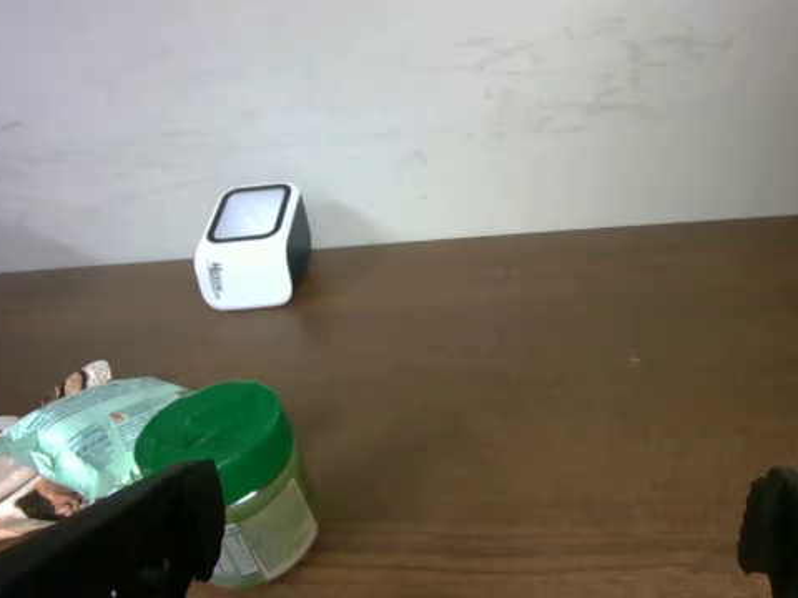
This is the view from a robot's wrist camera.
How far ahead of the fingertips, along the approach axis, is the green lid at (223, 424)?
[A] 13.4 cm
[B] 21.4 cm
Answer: A
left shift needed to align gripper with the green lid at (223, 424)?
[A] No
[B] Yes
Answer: B
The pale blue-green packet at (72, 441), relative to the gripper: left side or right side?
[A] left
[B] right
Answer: A
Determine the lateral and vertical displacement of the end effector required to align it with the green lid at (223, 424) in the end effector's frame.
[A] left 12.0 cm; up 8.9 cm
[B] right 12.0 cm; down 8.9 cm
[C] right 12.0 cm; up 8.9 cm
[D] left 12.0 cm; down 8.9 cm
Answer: D
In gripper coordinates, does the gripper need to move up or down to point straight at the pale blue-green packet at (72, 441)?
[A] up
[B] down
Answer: B
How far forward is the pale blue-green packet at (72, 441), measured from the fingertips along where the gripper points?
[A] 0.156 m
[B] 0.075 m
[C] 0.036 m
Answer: A
